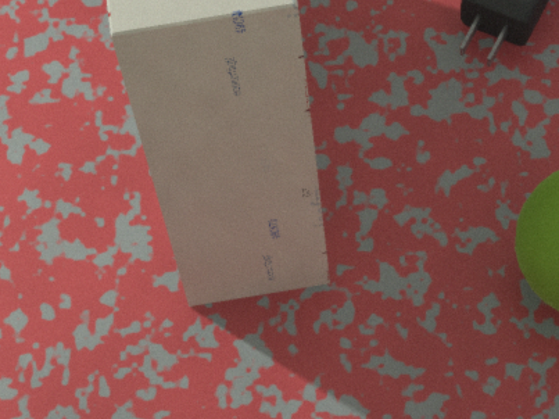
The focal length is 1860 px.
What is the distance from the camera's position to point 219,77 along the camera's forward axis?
0.60 meters

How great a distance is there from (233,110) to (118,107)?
18.9 cm

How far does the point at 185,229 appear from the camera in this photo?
698 millimetres

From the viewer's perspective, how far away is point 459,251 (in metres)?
0.76

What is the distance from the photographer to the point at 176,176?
660 mm

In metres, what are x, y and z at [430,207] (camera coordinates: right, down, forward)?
(0.063, -0.001, 0.773)

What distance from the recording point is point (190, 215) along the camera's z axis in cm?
68.8

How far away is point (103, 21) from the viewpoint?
825mm

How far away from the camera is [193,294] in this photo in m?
0.75

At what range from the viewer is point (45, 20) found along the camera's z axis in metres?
0.83

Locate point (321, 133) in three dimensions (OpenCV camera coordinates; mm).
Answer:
(18, -32, 792)
